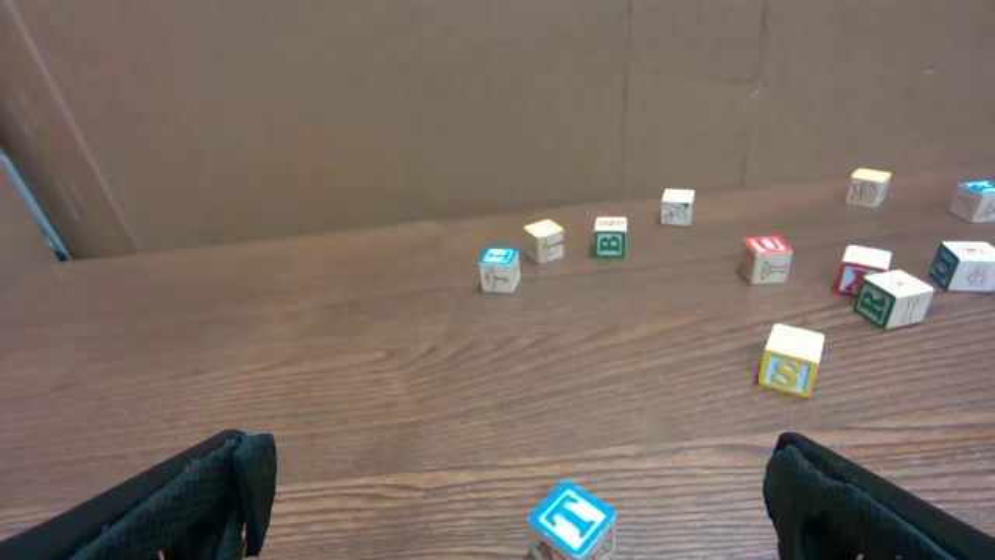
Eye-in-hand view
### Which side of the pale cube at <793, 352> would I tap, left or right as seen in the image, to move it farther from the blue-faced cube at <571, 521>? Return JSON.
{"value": "left"}

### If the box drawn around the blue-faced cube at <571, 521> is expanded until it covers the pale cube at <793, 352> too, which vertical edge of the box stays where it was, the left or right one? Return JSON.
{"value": "left"}

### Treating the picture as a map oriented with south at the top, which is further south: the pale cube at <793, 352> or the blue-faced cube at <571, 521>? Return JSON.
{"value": "the pale cube"}

